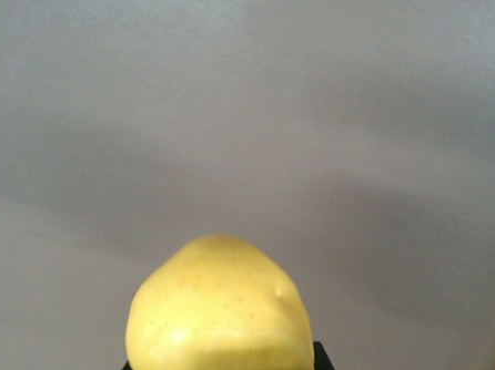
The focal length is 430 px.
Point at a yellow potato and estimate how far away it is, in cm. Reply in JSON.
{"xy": [220, 340], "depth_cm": 11.7}
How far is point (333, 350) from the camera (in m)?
0.321
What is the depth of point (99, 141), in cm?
27.8
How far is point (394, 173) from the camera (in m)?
0.264
